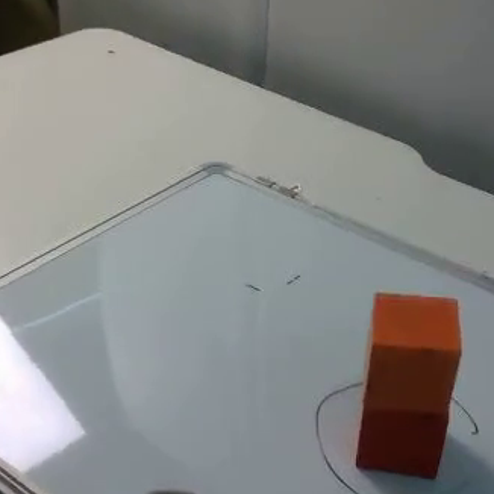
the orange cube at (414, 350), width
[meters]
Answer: Close to 0.048 m.
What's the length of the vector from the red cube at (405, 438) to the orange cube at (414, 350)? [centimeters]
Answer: About 6.6 cm apart.
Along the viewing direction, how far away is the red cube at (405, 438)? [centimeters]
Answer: The depth is 54.0 cm.
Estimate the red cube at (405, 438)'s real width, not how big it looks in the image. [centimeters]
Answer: Best guess: 4.8 cm.
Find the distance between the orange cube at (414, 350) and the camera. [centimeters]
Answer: 50.2 cm from the camera.
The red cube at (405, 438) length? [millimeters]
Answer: About 109 mm.
